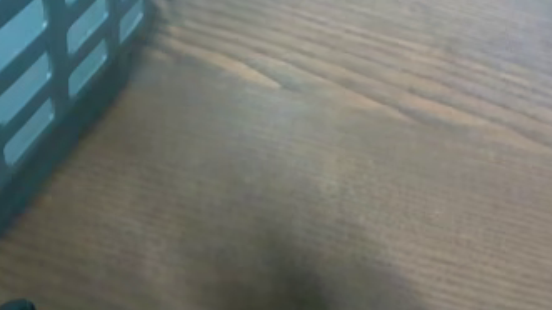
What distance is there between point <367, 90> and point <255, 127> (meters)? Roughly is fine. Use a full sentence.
The actual distance between point <367, 90> and point <255, 127> is close to 0.07 m.
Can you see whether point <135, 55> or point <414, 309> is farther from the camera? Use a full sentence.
Of point <135, 55> and point <414, 309>, the more distant from the viewpoint is point <135, 55>.
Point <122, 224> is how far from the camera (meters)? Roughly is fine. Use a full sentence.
The camera's distance to point <122, 224> comes out to 0.23 m.
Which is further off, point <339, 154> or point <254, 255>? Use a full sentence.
For point <339, 154> versus point <254, 255>, the deeper object is point <339, 154>.
